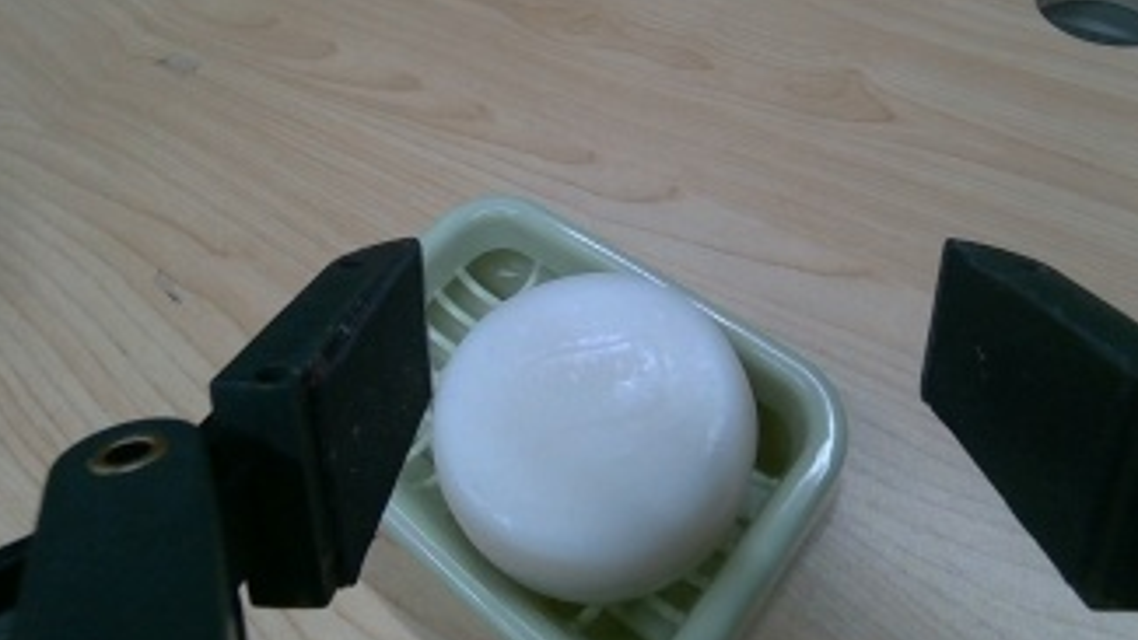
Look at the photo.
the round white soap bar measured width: 6.2 centimetres
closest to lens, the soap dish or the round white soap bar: the round white soap bar
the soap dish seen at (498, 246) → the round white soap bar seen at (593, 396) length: 7.7 centimetres
